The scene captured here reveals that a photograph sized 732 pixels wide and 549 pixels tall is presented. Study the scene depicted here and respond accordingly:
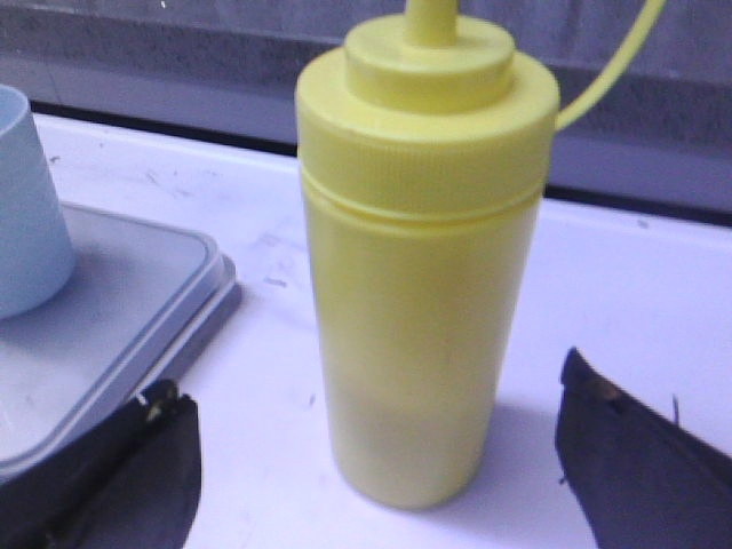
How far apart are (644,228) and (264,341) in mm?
242

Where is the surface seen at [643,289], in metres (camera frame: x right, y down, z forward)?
(0.153, 0.016, 0.310)

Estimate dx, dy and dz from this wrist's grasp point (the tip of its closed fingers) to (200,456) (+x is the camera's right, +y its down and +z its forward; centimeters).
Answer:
(-3.7, 0.9, 0.3)

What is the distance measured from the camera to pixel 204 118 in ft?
1.453

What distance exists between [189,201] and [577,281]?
0.831ft

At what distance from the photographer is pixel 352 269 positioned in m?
0.141

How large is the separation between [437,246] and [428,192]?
1.4 centimetres

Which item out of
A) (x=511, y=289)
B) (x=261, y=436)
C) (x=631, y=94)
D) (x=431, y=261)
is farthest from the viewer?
(x=631, y=94)

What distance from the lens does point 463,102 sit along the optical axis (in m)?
0.118

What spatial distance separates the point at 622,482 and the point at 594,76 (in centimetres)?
27.6

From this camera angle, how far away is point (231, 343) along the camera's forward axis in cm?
28.7

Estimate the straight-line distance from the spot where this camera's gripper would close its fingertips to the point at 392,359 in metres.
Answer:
0.044

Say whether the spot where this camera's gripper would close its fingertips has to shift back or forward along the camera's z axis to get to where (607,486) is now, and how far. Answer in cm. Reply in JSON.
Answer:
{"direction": "back", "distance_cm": 2.2}

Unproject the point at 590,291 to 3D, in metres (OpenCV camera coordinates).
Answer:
(0.125, 0.016, 0.311)

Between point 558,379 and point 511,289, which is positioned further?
point 558,379

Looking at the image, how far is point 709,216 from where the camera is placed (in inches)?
14.05

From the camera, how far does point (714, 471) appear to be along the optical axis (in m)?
0.075

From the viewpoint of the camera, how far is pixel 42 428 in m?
0.212

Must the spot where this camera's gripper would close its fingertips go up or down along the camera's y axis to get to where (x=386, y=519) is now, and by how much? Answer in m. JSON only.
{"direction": "down", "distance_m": 0.067}

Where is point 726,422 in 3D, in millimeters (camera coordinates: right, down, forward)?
(158, 70, 246)

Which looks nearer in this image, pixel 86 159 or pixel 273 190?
pixel 273 190

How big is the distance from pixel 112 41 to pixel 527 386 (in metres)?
0.367

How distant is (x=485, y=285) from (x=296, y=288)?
18.7 cm

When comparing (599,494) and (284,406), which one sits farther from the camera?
(284,406)

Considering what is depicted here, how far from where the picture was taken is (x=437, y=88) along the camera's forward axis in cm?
11.6

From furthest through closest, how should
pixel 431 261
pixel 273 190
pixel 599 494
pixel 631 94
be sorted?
pixel 273 190 → pixel 631 94 → pixel 431 261 → pixel 599 494

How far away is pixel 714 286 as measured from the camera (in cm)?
31.1
